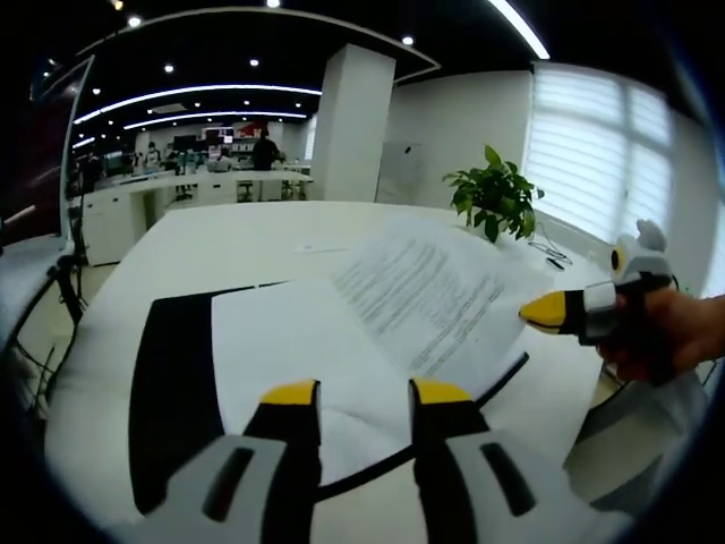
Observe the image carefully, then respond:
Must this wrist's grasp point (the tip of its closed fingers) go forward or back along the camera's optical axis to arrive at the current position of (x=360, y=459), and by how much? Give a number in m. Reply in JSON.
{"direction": "forward", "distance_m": 0.029}

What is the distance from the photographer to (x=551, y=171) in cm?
167.6

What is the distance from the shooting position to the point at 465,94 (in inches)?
90.60

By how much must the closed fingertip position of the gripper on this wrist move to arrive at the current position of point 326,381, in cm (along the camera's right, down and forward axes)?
(-4.0, 4.9, 9.9)

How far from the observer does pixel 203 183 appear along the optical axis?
1.732 m

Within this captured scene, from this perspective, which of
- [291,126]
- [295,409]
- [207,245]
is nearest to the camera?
[295,409]

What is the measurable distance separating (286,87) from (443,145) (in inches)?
139.71

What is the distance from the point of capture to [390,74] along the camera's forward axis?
231.4 centimetres

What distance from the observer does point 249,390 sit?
0.189m

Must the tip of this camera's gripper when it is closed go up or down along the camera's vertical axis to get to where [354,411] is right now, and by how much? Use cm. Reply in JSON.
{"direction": "down", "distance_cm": 6.6}

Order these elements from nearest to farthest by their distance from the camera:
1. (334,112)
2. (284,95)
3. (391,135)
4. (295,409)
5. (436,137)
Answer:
(295,409), (334,112), (436,137), (391,135), (284,95)

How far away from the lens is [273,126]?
18.784 ft

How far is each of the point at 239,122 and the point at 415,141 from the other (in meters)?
5.476

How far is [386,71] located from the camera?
7.470 feet

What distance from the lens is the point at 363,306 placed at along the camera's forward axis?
325 millimetres

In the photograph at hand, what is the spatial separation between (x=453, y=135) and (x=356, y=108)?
1.297 metres

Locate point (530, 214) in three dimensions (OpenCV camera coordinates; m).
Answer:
(0.630, -0.215, 0.726)

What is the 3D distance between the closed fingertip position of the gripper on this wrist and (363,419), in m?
0.096

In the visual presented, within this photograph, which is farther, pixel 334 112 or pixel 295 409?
pixel 334 112

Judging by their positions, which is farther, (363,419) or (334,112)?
(334,112)

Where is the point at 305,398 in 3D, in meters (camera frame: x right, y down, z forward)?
(-0.025, 0.054, 0.088)

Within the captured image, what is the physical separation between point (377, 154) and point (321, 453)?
3.181 meters

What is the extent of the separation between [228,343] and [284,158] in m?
5.899

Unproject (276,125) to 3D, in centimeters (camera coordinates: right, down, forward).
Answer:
(-259.2, -432.8, 576.2)

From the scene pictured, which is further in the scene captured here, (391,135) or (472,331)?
(391,135)

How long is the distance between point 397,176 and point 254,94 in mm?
4633

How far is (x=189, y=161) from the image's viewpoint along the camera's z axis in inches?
155.37
